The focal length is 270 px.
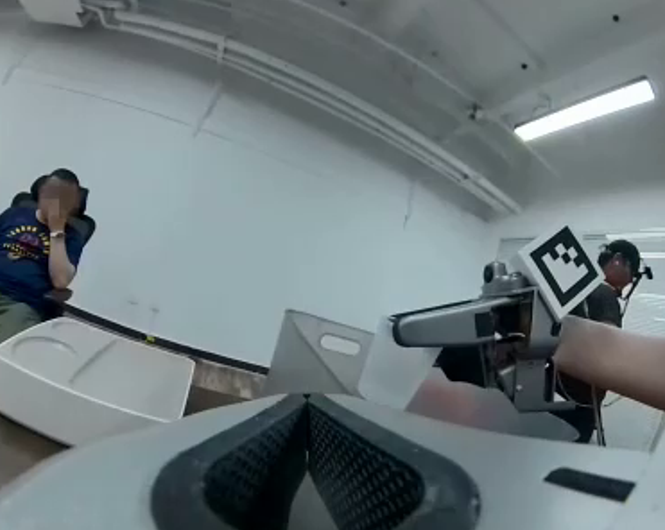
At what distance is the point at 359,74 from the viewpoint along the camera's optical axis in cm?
260.8

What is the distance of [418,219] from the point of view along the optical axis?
313.3 cm

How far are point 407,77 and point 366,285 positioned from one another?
2231 millimetres

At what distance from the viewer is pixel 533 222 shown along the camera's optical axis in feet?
9.469

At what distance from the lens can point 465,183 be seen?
2.890 meters

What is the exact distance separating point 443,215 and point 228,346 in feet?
9.528

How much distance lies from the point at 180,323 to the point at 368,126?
8.620 feet

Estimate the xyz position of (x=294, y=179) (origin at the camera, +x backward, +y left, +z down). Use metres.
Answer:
(-2.595, 0.366, -0.853)

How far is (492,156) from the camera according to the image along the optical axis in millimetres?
3269

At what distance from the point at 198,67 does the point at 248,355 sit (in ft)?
9.921

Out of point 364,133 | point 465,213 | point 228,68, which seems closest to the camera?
point 228,68

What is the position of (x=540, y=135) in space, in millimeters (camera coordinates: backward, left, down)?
(-1911, -1802, -1094)

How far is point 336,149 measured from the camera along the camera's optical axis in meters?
2.761

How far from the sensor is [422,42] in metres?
2.320

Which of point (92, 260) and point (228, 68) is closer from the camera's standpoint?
point (92, 260)

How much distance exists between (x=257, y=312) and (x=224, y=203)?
109.1 cm

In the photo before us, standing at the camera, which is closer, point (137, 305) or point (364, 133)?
point (137, 305)

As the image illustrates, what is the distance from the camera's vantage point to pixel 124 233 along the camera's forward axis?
2.016 metres

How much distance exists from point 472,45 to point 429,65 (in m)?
0.501

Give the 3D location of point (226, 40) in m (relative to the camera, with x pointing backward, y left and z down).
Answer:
(-1.732, 0.826, -1.877)

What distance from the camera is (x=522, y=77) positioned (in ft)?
7.147

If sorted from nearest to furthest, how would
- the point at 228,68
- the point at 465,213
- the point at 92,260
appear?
1. the point at 92,260
2. the point at 228,68
3. the point at 465,213

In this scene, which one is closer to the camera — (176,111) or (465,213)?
(176,111)
